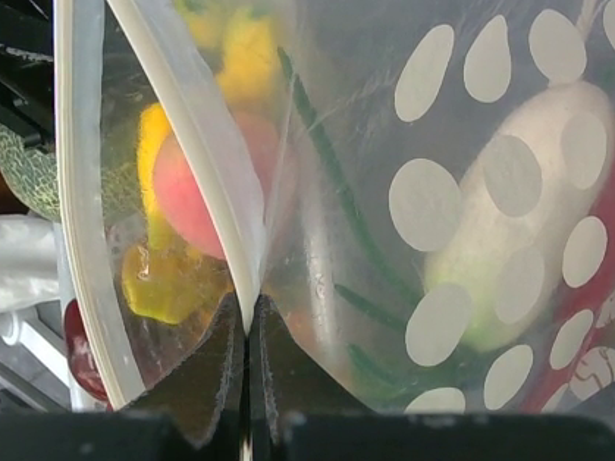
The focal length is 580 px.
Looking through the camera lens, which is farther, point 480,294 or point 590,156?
point 590,156

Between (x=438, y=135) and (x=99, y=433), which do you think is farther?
(x=438, y=135)

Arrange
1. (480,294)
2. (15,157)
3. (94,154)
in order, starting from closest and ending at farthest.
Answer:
(94,154), (480,294), (15,157)

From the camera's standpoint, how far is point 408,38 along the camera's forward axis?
0.594 ft

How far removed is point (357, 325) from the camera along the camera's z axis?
0.170m

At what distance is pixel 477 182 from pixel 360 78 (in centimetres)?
5.9

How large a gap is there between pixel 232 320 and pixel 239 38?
0.074m

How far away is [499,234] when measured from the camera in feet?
0.673

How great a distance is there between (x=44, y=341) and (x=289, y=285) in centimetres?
60.3

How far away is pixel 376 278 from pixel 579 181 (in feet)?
0.344

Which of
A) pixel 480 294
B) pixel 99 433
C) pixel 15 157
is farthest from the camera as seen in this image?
pixel 15 157

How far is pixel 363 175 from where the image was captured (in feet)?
0.562

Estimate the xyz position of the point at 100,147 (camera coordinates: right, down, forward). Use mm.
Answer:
(-60, -24, 160)

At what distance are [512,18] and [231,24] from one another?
0.113 m

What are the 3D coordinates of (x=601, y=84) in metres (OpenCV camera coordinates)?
(0.118, -0.059, 0.240)

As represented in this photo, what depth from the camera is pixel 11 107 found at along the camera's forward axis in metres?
0.247

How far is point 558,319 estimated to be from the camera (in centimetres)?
24.0

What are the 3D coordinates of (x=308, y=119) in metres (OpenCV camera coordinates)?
(0.000, -0.031, 0.160)

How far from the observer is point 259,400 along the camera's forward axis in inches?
3.19

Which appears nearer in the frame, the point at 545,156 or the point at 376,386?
the point at 376,386

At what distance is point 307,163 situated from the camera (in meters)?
0.159

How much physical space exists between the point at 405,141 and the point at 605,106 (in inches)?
4.29

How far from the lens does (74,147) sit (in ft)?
0.516
